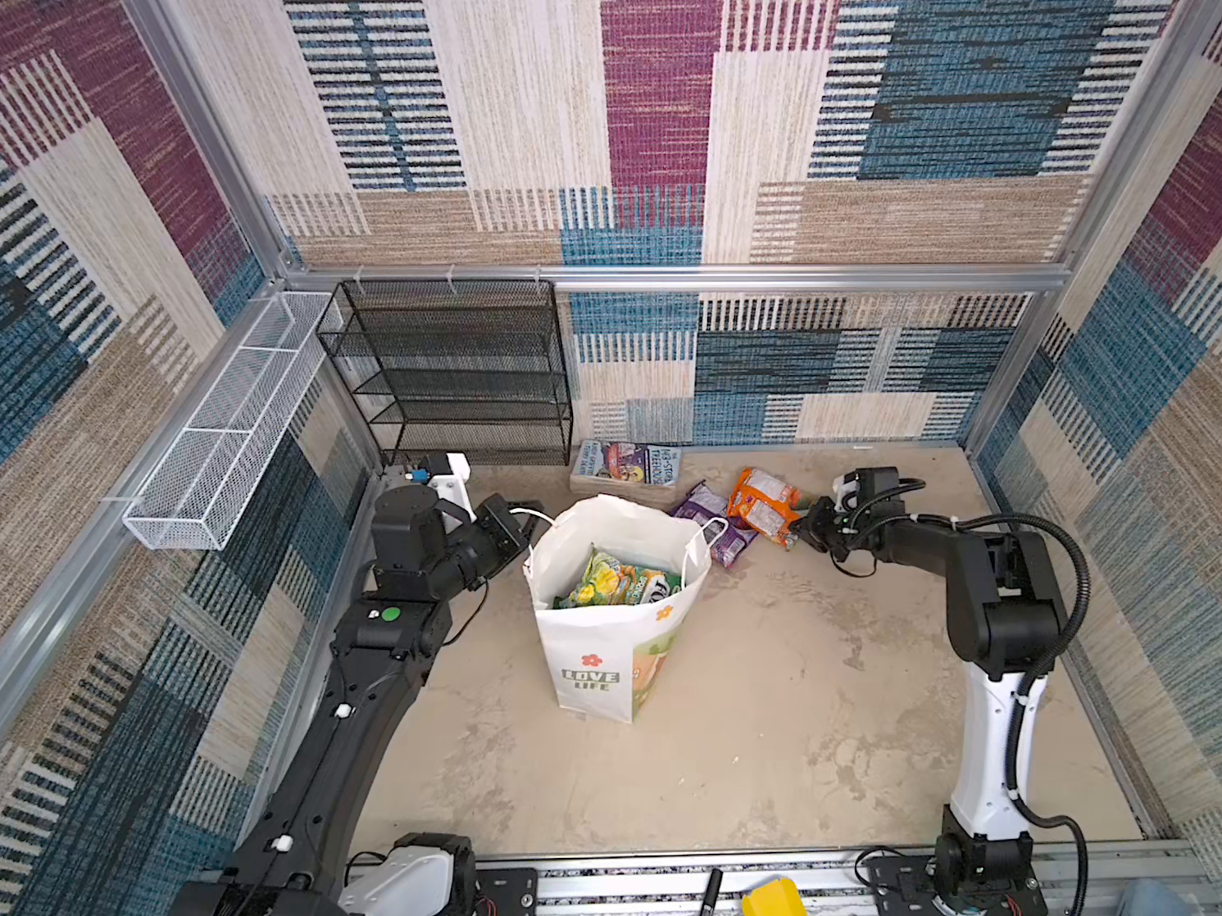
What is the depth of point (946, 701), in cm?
91.4
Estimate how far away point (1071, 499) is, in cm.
99.6
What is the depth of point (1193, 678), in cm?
77.6
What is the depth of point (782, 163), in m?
0.865
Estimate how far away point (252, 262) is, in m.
0.905
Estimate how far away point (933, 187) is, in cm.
89.9
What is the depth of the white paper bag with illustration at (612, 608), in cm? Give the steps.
True size ~ 29.0 cm
Opposite edges: (585, 710), (638, 506)
Apparent size = sqrt((638 - 585)**2 + (710 - 506)**2) = 211 px
Focal length ~ 620 px
Distance from the camera = focal length * true size / apparent size = 620 * 29.0 / 211 = 85.2 cm
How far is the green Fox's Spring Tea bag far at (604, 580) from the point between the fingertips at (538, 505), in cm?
15.0
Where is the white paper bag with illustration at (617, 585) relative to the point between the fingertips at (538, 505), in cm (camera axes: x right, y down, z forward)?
9.2, 10.9, 8.6
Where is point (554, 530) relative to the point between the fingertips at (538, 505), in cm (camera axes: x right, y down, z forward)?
1.5, 3.2, 2.6
